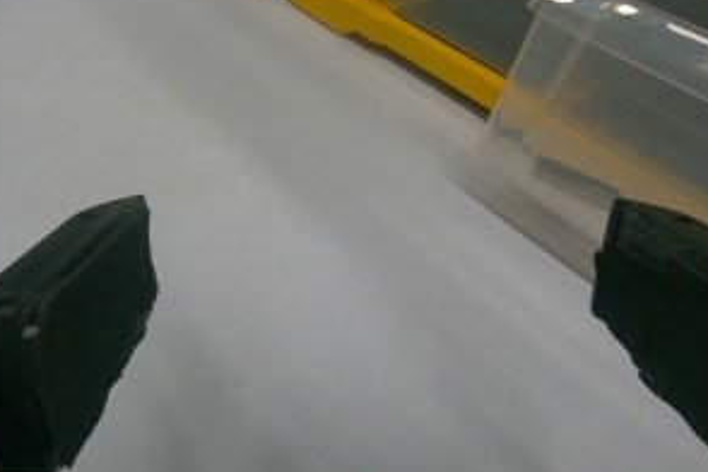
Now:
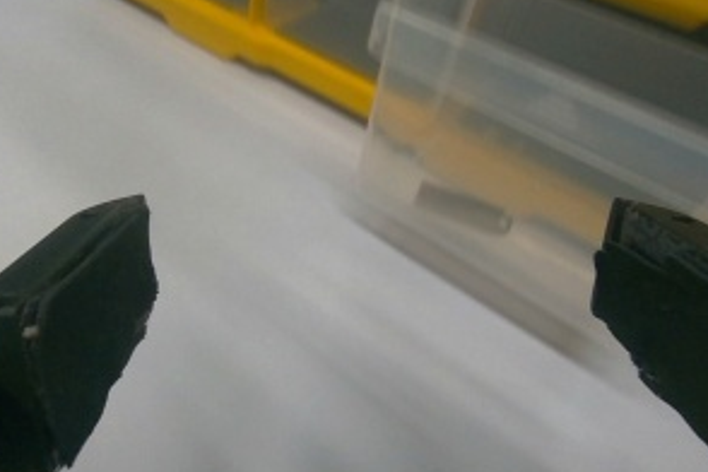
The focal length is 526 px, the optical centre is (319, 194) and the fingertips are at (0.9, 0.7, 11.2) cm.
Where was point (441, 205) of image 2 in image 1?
[557, 179]
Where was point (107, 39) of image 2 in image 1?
[233, 3]
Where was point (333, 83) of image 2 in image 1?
[445, 64]
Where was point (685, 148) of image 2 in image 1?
out of view
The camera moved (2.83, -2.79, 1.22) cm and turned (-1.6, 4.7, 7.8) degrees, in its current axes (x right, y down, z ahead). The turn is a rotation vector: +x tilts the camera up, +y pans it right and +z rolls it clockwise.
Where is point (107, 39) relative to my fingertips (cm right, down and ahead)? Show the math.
Match in image 1: (233, 3)
Lens distortion: small
Without the rotation = (233, 3) rotated by (1.6, -4.7, -7.8) degrees = (160, -1)
Parallax in x = 160 - 107 = 53 px
Pixels from centre = 160 - 319 = -159 px
Depth = (focal length * move right - pixels from centre * move ahead) / parallax = (526 * 2.83 - (-159) * 1.22) / 53 = (1488.58 - (-193.98)) / 53 = 1682.56 / 53 = 31.7 cm
Right of the camera = (x - centre x) * depth / focal length = (107 - 319) * 31.7 / 526 = -12.8 cm
Down from the camera = (y - centre y) * depth / focal length = (39 - 194) * 31.7 / 526 = -9.3 cm
Offset = (right, down, depth) - fingertips = (-12.8, -9.3, 31.7) - (0.9, 0.7, 11.2) = (-13.7, -10.0, 20.5) cm
Between the fingers? no
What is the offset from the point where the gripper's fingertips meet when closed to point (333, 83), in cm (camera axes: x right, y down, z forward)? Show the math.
Match in image 1: (445, 64)
Lens distortion: small
Without the rotation = (445, 64) rotated by (1.6, -4.7, -7.8) degrees = (382, 37)
Parallax in x = 382 - 333 = 49 px
Pixels from centre = 382 - 319 = 63 px
Depth = (focal length * move right - pixels from centre * move ahead) / parallax = (526 * 2.83 - 63 * 1.22) / 49 = (1488.58 - 76.86) / 49 = 1411.72 / 49 = 28.8 cm
Right of the camera = (x - centre x) * depth / focal length = (333 - 319) * 28.8 / 526 = 0.8 cm
Down from the camera = (y - centre y) * depth / focal length = (83 - 194) * 28.8 / 526 = -6.1 cm
Offset = (right, down, depth) - fingertips = (0.8, -6.1, 28.8) - (0.9, 0.7, 11.2) = (-0.1, -6.8, 17.6) cm
Between the fingers? no
